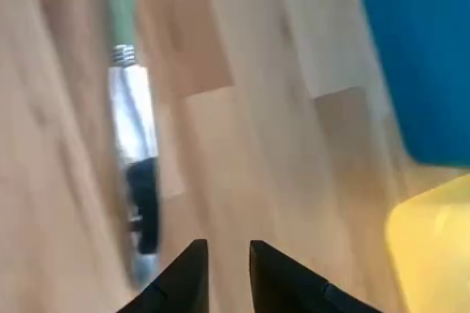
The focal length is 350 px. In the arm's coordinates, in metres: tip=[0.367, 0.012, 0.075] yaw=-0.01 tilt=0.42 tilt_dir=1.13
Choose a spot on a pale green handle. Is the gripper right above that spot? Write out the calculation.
Pale green handle: at (119, 23)
Spot straight below the gripper: (192, 228)
Error right in the image ≈ -0.040 m
Error up in the image ≈ 0.109 m
Image right, in the arm's axes = (cos(yaw), sin(yaw)) = (cos(-0.01), sin(-0.01)) = (1.000, -0.010)
Image up, in the arm's axes = (-sin(yaw), cos(yaw)) = (0.010, 1.000)
Move = error right × image right + error up × image up = -0.040 × (1.000, -0.010) + 0.109 × (0.010, 1.000) = (-0.039, 0.109) m
Goal = tip + move = (0.367, 0.012) + (-0.039, 0.109) = (0.328, 0.121) m
Distance to move = √((-0.039)² + 0.109²) = 0.116 m
Lined up (within 0.02 m)? 0.116 ≥ 0.02, so no
